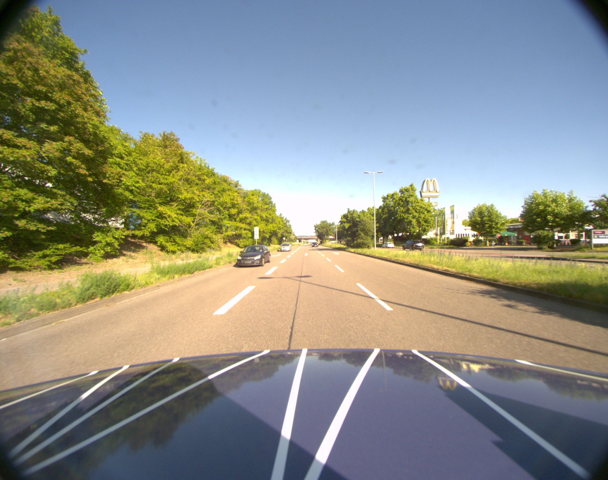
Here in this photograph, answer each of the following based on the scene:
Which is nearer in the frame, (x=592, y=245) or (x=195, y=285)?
(x=195, y=285)

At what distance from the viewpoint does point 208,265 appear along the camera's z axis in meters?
12.4

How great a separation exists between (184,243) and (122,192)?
29.7 ft

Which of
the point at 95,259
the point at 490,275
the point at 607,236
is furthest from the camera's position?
the point at 607,236

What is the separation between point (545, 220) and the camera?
28318 mm

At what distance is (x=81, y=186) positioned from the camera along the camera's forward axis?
35.4ft

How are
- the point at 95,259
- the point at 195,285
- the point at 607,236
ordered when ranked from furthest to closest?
the point at 607,236, the point at 95,259, the point at 195,285

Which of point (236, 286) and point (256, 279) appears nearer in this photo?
point (236, 286)

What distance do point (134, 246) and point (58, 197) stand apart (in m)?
8.24

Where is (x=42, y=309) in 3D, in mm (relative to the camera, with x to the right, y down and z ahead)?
(-5795, 1466, 4704)

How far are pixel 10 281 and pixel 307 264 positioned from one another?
41.8ft

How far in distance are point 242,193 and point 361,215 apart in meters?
24.1

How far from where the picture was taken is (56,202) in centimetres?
823

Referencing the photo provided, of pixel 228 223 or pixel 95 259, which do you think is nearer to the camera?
pixel 95 259

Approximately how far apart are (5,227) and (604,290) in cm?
1755

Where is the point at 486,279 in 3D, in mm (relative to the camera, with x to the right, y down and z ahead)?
(5979, 1233, 7049)

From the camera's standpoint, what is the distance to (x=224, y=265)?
1440cm

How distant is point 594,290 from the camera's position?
197 inches

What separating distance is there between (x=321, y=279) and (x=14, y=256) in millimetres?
12240

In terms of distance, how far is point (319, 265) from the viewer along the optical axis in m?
14.5

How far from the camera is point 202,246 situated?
20920 millimetres

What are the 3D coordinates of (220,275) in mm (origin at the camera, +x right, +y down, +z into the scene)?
(-4587, 1793, 11595)

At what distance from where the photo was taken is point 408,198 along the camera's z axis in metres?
53.5
